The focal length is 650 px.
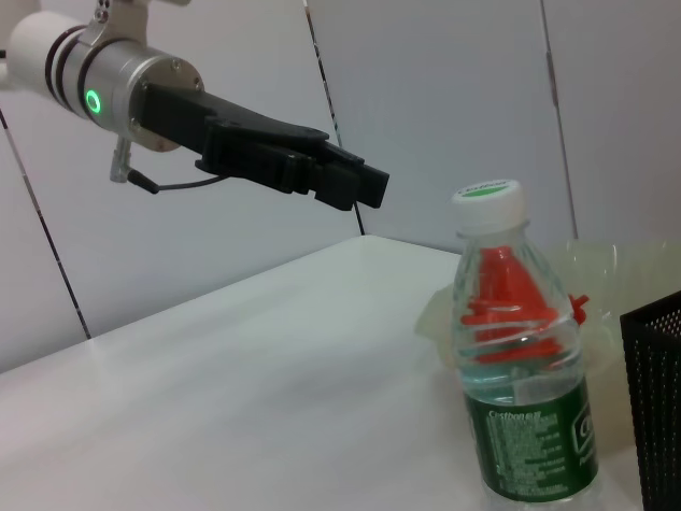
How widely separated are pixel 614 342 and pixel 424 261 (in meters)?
0.322

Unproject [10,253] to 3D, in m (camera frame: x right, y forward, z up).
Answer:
(-0.397, 0.797, 0.003)

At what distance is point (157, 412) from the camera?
22.84 inches

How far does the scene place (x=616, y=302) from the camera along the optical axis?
51.9 centimetres

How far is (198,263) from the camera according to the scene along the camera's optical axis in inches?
35.09

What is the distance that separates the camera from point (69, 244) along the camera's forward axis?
32.42 inches

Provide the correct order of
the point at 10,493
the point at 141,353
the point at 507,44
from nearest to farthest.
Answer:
the point at 10,493 < the point at 507,44 < the point at 141,353

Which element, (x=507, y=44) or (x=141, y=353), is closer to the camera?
(x=507, y=44)

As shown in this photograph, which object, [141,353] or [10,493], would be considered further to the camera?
[141,353]

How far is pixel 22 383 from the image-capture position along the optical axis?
2.412ft

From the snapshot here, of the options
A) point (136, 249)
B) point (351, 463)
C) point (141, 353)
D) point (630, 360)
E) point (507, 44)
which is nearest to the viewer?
point (630, 360)

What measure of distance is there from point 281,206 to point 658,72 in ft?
1.785

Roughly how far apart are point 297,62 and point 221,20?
0.113 metres

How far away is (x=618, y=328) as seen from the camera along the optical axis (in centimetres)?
50.2

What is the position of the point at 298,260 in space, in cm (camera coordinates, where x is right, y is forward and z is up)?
(-6.0, 93.3, -0.8)

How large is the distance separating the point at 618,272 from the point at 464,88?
25.9 cm

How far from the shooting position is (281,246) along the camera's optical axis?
3.067 ft

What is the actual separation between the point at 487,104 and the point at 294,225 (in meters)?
0.369

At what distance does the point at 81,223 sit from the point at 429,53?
0.471m

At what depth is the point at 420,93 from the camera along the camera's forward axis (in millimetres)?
744

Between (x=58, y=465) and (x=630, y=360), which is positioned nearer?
(x=630, y=360)

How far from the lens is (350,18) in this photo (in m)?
0.810

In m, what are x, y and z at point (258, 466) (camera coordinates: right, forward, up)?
(-0.057, 0.460, -0.148)
